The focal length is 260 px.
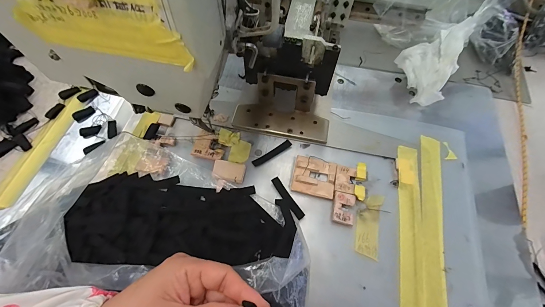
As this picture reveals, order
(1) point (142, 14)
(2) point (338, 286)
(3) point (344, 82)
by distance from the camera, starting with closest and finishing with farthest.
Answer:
(1) point (142, 14)
(2) point (338, 286)
(3) point (344, 82)

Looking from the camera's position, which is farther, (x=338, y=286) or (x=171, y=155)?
(x=171, y=155)

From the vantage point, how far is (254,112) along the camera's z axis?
13.74 inches

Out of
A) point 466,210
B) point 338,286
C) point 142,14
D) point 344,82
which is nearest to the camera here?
point 142,14

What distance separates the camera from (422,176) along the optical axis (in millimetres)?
310

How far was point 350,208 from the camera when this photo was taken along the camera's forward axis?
29.4 cm

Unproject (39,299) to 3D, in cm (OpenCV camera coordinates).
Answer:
(-16.7, 10.4, 18.5)

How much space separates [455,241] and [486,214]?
5.4cm

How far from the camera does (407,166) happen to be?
0.316 meters

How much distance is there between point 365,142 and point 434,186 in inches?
3.68

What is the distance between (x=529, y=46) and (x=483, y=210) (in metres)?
0.309

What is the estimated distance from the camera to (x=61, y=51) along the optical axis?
178mm

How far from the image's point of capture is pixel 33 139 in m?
0.331

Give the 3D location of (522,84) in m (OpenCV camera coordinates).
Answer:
(0.371, -0.102, 0.385)

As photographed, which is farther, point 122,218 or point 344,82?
point 344,82

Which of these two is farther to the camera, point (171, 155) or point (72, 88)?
point (72, 88)

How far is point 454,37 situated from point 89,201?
0.475 meters

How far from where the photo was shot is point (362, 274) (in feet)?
0.855

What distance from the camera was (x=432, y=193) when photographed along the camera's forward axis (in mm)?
301

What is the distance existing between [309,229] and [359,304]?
84mm

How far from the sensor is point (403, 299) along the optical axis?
9.99 inches

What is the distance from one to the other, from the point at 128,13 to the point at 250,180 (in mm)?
206

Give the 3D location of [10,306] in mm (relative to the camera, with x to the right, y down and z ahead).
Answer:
(-180, 105, 178)
